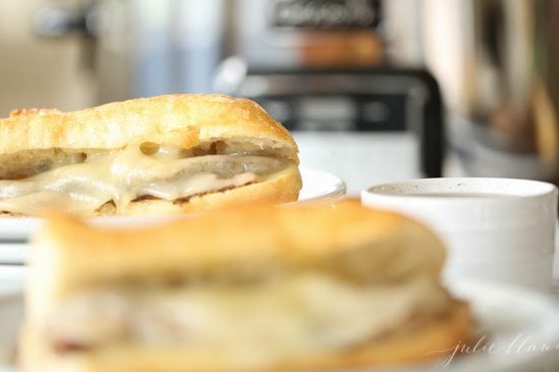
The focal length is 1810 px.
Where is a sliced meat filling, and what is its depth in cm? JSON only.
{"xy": [120, 179], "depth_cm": 78.8}
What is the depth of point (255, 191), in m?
0.783
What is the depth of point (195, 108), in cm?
78.5
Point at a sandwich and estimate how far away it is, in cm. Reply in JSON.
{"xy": [120, 158], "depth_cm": 79.1}
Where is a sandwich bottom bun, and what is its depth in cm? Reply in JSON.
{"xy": [219, 200], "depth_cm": 78.3}
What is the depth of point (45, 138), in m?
0.797
